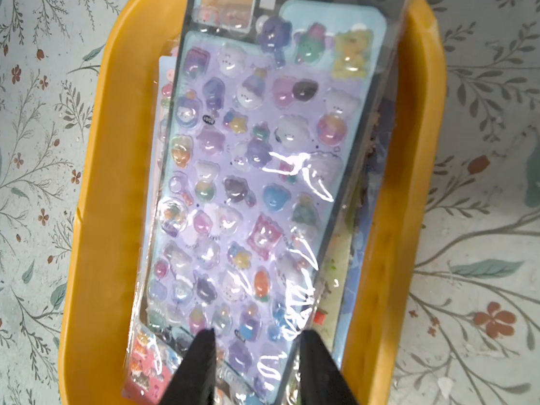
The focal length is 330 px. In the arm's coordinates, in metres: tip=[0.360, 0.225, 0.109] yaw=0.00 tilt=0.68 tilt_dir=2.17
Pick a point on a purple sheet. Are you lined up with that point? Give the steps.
Purple sheet: at (251, 160)
Where the gripper would land, going straight down: (303, 305)
Offset right in the picture ≈ -0.022 m
Offset up in the picture ≈ 0.055 m
Picture right, in the arm's axes = (cos(yaw), sin(yaw)) = (cos(0.00), sin(0.00)) = (1.000, 0.000)
Picture up, in the arm's axes = (-sin(yaw), cos(yaw)) = (0.000, 1.000)
Move = offset right × picture right + offset up × picture up = -0.022 × (1.000, 0.000) + 0.055 × (0.000, 1.000) = (-0.022, 0.055) m
Goal = tip + move = (0.360, 0.225) + (-0.022, 0.055) = (0.338, 0.280) m
Distance to move = √((-0.022)² + 0.055²) = 0.059 m
Lined up (within 0.02 m)? 0.059 ≥ 0.02, so no
